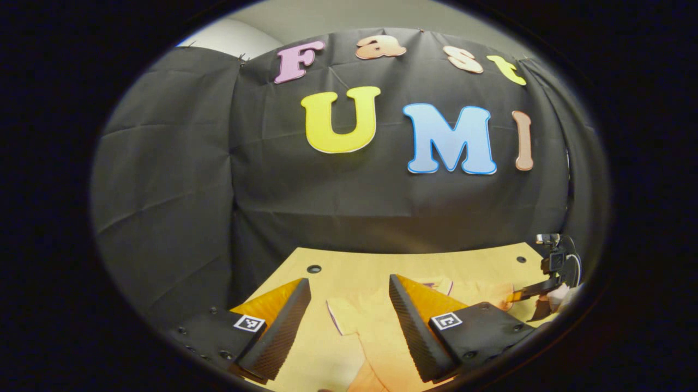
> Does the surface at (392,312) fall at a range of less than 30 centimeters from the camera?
No.
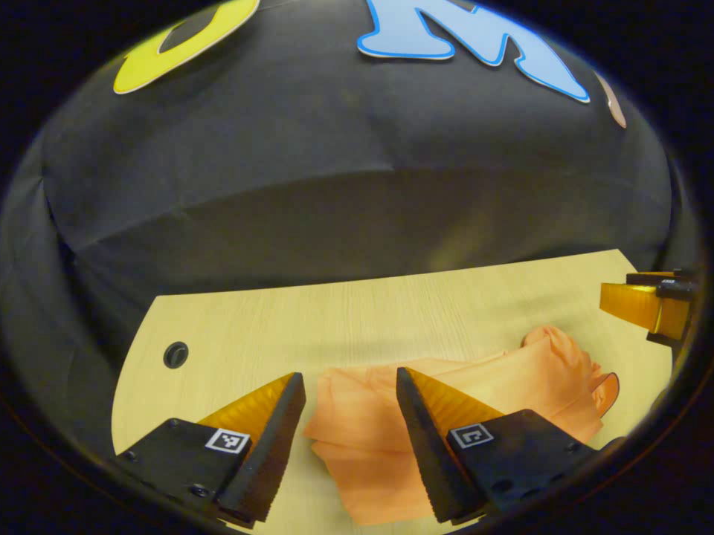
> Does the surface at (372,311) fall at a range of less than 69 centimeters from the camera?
Yes.
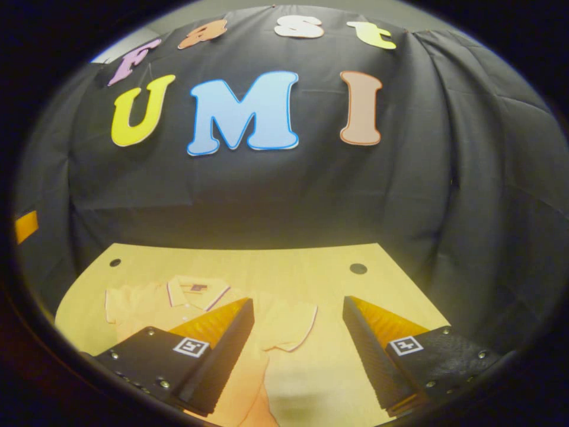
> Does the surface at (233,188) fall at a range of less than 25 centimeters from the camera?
No.
